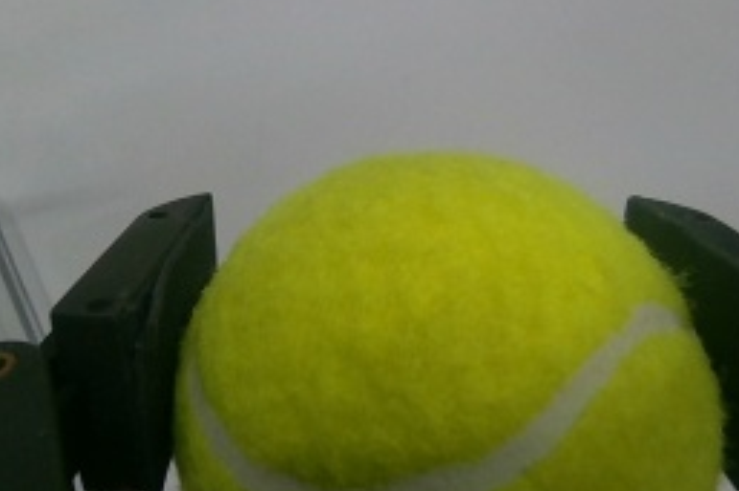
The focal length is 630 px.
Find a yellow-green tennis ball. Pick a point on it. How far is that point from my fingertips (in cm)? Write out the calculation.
Where the fingertips would meet: pixel (409, 241), depth ≈ 11.2 cm
Yellow-green tennis ball: pixel (450, 412), depth ≈ 6.0 cm
Forward = object depth - fingertip depth = 6.0 - 11.2 = -5.2 cm
Right of the fingertips ≈ -0.1 cm
Down from the fingertips ≈ 1.6 cm
Distance = sqrt(forward^2 + right^2 + down^2) = sqrt((-5.2)^2 + (-0.1)^2 + 1.6^2) = 5.4 cm
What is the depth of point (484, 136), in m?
0.279
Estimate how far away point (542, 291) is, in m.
0.065
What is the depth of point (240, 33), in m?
0.268
